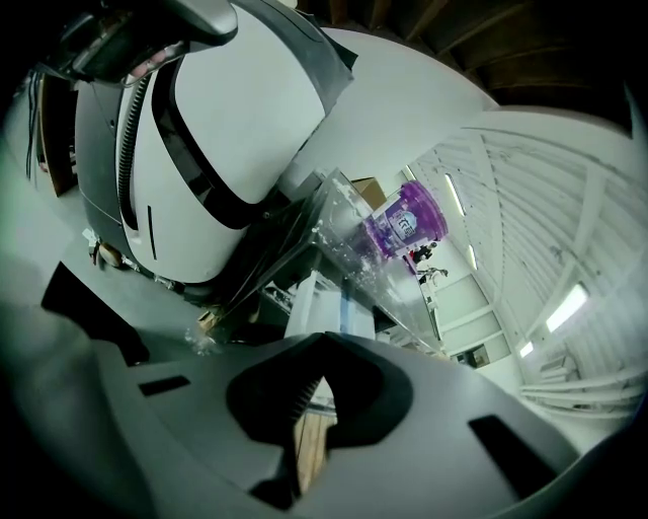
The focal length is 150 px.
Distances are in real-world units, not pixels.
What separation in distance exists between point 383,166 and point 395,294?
1466 millimetres

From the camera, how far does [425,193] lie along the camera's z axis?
27.9cm

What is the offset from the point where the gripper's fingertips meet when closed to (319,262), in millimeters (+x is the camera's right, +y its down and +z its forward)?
(3, -47, 87)

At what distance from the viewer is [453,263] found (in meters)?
4.394

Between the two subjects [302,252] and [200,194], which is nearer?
[302,252]

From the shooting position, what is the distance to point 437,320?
4.076 m

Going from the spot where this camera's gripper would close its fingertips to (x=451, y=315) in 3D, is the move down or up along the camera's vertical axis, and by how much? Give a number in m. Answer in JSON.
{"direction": "down", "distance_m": 1.861}

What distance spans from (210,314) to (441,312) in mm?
6074

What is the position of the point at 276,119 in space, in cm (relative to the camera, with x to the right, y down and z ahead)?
(-8.1, -24.3, 20.9)

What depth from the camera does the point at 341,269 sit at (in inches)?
7.39

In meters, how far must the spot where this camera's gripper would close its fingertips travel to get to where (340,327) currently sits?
0.131

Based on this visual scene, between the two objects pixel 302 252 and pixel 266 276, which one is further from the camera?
pixel 266 276

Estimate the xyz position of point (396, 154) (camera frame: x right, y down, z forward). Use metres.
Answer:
(0.693, -0.968, 1.206)

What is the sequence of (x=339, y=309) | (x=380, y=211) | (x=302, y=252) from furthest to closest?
1. (x=380, y=211)
2. (x=339, y=309)
3. (x=302, y=252)

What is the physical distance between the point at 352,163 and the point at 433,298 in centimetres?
539.4

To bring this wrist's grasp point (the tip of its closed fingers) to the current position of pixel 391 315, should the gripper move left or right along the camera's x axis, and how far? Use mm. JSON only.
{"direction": "right", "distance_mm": 117}

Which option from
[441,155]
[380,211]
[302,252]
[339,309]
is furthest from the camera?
[441,155]

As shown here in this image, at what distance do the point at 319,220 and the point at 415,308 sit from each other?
1.196 ft

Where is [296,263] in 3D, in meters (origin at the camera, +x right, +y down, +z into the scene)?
(-0.035, 0.008, 0.200)

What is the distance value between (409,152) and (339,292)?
5.287ft

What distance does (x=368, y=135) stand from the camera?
1105 millimetres

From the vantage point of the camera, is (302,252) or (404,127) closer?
(302,252)

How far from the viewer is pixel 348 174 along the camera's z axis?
1403mm

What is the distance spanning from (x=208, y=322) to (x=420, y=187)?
1.012m

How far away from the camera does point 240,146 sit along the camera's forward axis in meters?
0.222

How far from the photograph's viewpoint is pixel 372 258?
28.7 cm

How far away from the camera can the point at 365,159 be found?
4.177 ft
